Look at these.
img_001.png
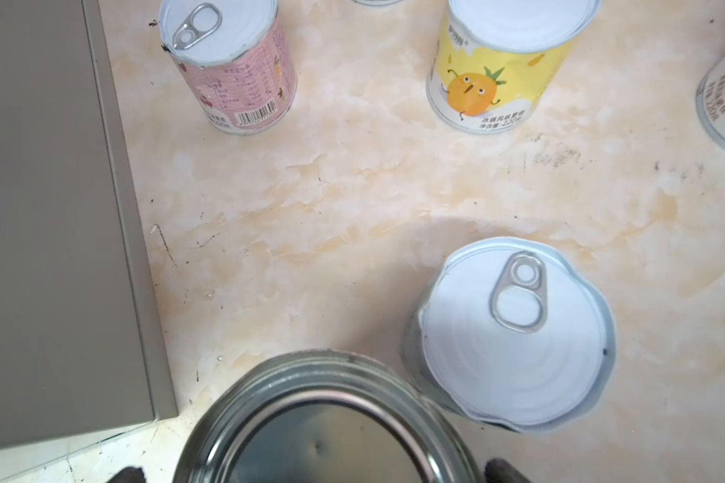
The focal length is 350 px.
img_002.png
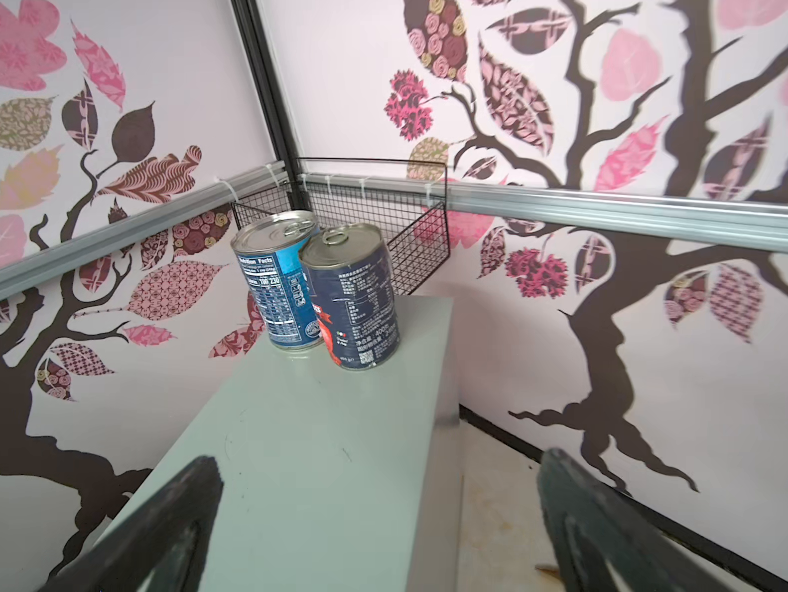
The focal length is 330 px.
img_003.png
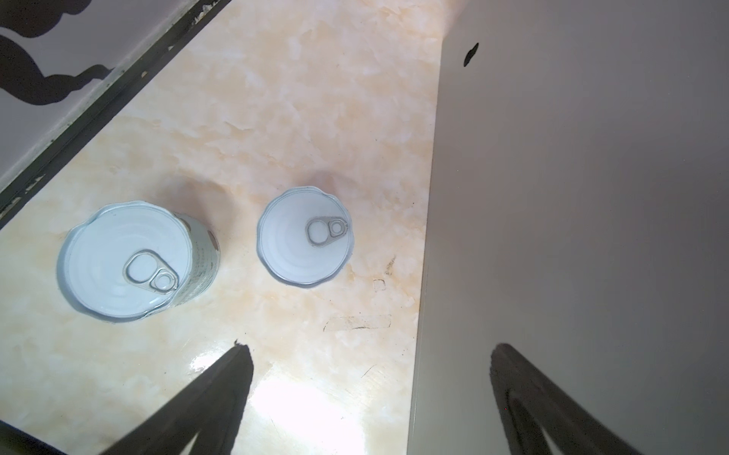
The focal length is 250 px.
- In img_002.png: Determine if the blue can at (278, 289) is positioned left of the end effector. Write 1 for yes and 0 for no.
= 1
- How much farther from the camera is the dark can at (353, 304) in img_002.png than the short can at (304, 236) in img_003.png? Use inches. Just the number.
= 3.0
